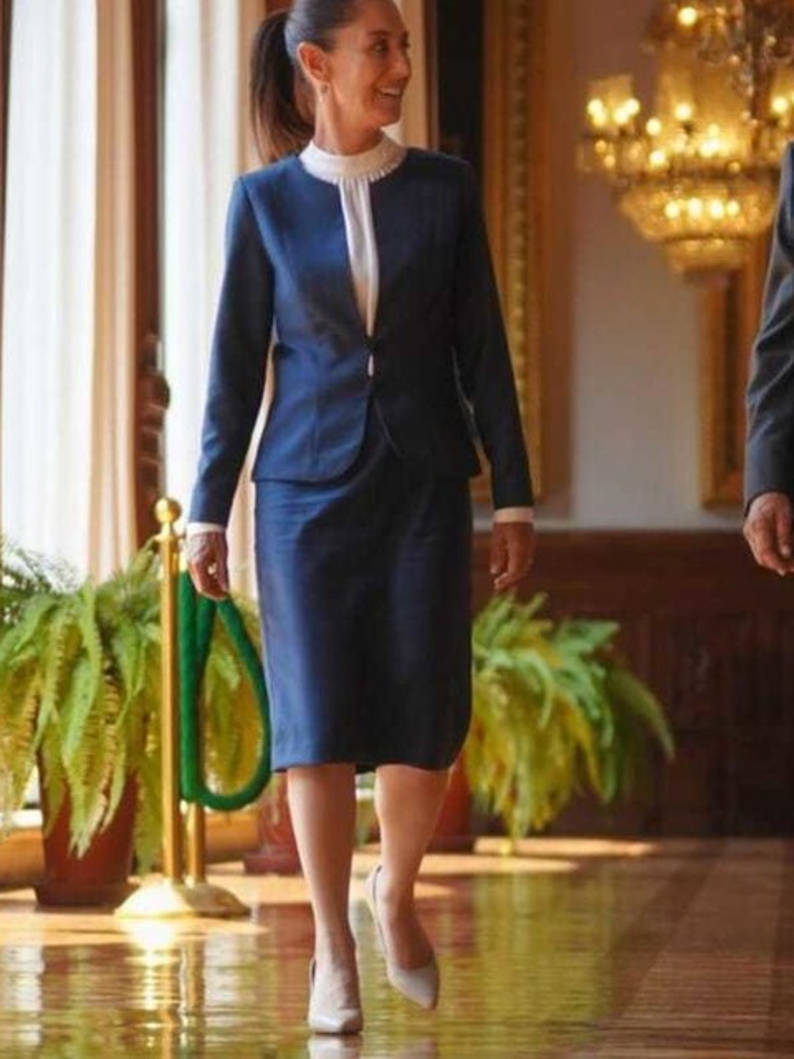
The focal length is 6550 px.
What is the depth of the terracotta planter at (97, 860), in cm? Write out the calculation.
Edge pixels: (63, 798), (63, 908)
Physical span ≈ 27.3 cm
Span in the image = 908 - 798 = 110 px
Distance = focal length × physical span / span in the image = 6550 × 27.3 / 110 = 1625.6 cm
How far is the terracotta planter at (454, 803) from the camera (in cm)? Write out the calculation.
Edge pixels: (461, 758), (435, 853)
Physical span ≈ 37.0 cm
Span in the image = √((461 - 435)² + (853 - 758)²) = 98 px
Distance = focal length × physical span / span in the image = 6550 × 37.0 / 98 = 2473.0 cm
